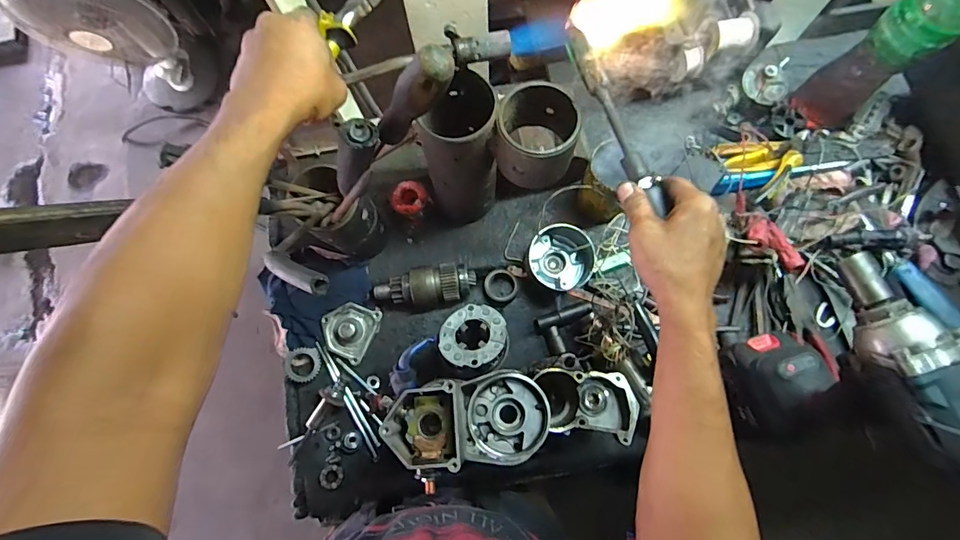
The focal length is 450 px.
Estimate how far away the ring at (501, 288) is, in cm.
65.7
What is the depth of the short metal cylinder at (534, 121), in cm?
50.0
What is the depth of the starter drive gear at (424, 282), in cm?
63.9
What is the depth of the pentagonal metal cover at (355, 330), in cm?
63.7
